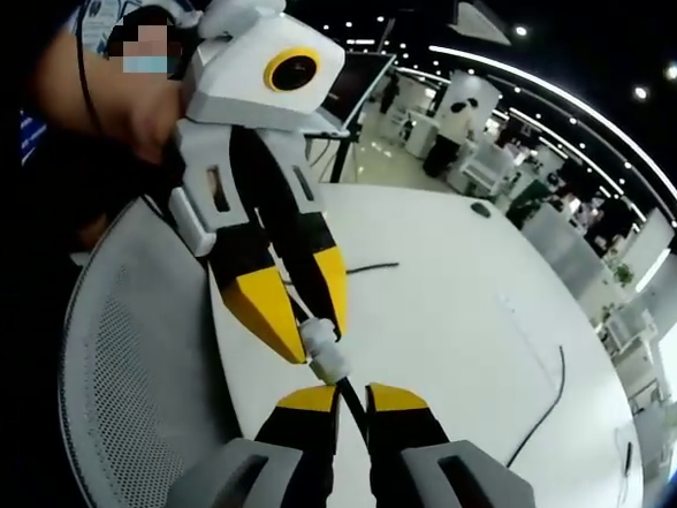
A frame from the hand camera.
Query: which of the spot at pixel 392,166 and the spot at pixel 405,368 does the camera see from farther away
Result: The spot at pixel 392,166 is farther.
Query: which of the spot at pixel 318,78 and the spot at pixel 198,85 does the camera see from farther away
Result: The spot at pixel 318,78 is farther.
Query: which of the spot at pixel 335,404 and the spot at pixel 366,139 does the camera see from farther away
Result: The spot at pixel 366,139 is farther.
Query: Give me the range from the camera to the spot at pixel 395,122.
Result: About 418.4 cm from the camera.
